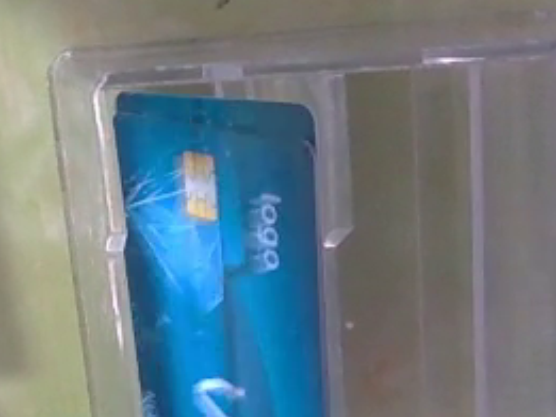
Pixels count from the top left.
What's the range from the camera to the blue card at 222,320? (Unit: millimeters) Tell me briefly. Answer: I'd estimate 133mm.
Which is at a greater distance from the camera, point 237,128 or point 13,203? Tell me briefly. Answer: That would be point 13,203.
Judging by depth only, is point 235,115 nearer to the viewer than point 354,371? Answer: yes
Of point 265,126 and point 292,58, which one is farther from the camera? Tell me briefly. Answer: That's point 292,58.
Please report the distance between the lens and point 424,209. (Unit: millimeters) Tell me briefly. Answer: Roughly 166mm.
